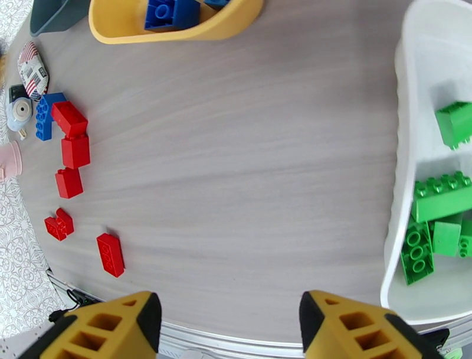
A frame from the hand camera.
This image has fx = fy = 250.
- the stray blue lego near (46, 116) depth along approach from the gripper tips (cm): 26
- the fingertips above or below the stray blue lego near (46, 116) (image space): below
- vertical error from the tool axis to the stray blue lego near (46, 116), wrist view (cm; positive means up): 4
